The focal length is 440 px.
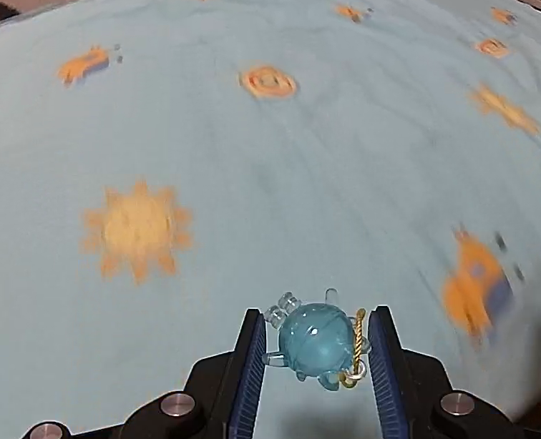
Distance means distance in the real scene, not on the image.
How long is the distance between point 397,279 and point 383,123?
130mm

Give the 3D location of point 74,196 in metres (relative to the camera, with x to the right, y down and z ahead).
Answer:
(-0.116, -0.013, 0.243)

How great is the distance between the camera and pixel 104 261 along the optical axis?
0.702ft

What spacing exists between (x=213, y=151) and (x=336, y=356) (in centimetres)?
18.5

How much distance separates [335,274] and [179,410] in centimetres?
14.5

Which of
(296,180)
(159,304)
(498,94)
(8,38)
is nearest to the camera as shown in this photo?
(159,304)

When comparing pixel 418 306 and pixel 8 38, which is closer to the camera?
pixel 418 306

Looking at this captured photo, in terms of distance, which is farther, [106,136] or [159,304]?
[106,136]

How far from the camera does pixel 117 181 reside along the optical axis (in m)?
0.254

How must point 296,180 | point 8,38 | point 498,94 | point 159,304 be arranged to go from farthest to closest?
point 8,38 > point 498,94 > point 296,180 > point 159,304

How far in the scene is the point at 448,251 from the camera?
8.77 inches

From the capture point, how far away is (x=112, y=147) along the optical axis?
27.5cm

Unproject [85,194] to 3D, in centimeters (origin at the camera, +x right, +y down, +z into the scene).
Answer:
(-11.0, -1.4, 24.6)

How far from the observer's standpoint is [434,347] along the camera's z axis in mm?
192

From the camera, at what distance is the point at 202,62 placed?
0.351m

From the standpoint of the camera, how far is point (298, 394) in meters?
0.176

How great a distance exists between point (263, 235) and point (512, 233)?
0.477 ft

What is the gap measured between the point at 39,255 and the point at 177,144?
0.373ft

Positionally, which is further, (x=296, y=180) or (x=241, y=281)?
(x=296, y=180)

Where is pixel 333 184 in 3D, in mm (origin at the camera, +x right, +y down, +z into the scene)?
(36, -21, 256)

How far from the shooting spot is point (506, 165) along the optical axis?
0.882 feet

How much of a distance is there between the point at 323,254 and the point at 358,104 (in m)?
0.143

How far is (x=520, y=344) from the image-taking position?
206 mm
